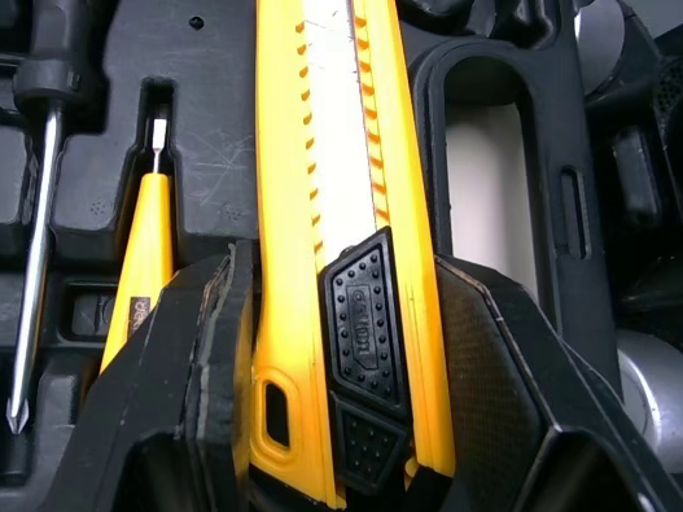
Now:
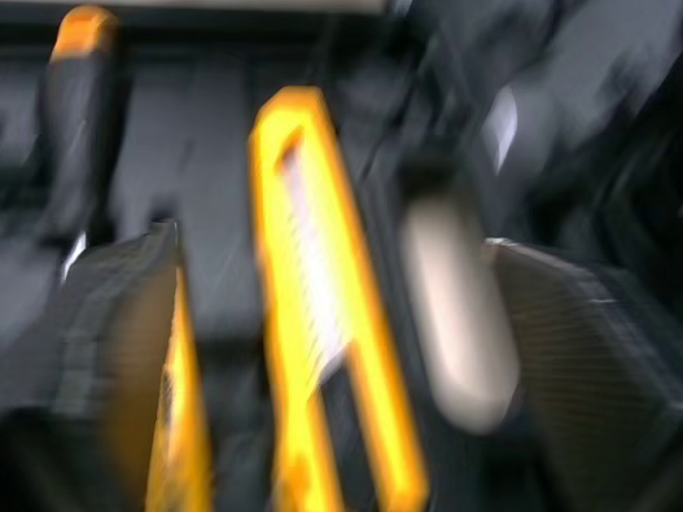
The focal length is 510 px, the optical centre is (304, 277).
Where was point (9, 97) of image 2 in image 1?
out of view
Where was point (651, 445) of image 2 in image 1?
on the gripper
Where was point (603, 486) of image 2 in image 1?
on the gripper
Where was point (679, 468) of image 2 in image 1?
on the gripper
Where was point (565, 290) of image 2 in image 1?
on the gripper
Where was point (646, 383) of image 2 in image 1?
on the gripper
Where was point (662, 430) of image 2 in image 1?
on the gripper
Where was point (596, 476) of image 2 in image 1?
on the gripper
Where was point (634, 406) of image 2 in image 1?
on the gripper
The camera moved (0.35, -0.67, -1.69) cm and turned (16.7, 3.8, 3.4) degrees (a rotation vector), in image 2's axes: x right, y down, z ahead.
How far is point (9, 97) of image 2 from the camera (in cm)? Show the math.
In image 1: out of view, so can't triangulate
Depth: about 18.2 cm
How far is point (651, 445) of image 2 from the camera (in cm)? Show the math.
In image 1: it moves with the camera, so can't triangulate
Depth: about 6.0 cm
